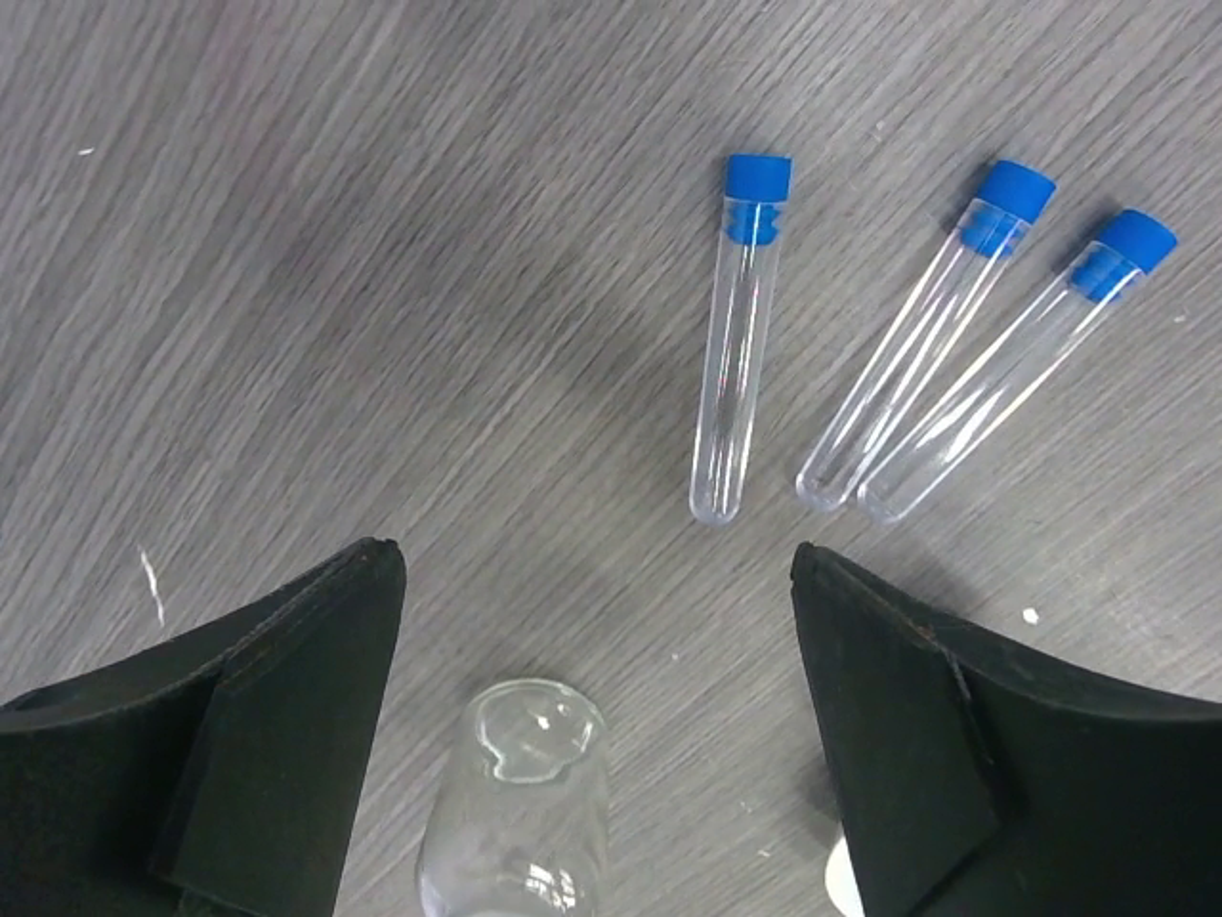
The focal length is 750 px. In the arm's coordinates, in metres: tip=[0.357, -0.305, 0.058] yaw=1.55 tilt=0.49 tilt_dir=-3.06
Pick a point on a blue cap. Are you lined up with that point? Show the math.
Blue cap: pixel (757, 180)
Spot straight below the gripper: (606, 473)
Offset right in the picture ≈ 0.030 m
Offset up in the picture ≈ 0.070 m
Picture right, in the arm's axes = (cos(yaw), sin(yaw)) = (cos(1.55), sin(1.55)) = (0.021, 1.000)
Picture up, in the arm's axes = (-sin(yaw), cos(yaw)) = (-1.000, 0.021)
Move = offset right * picture right + offset up * picture up = 0.030 * (0.021, 1.000) + 0.070 * (-1.000, 0.021) = (-0.069, 0.031) m
New position = tip + move = (0.357, -0.305) + (-0.069, 0.031) = (0.288, -0.274) m
Length of the move = sqrt((-0.069)^2 + 0.031^2) = 0.076 m
Lined up (within 0.02 m)? 0.076 >= 0.02, so no
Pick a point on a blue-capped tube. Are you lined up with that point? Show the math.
Blue-capped tube: pixel (957, 281)
Spot straight below the gripper: (606, 473)
Offset right in the picture ≈ 0.077 m
Offset up in the picture ≈ 0.049 m
Picture right, in the arm's axes = (cos(yaw), sin(yaw)) = (cos(1.55), sin(1.55)) = (0.021, 1.000)
Picture up, in the arm's axes = (-sin(yaw), cos(yaw)) = (-1.000, 0.021)
Move = offset right * picture right + offset up * picture up = 0.077 * (0.021, 1.000) + 0.049 * (-1.000, 0.021) = (-0.047, 0.078) m
New position = tip + move = (0.357, -0.305) + (-0.047, 0.078) = (0.310, -0.227) m
Length of the move = sqrt((-0.047)^2 + 0.078^2) = 0.091 m
Lined up (within 0.02 m)? 0.091 >= 0.02, so no
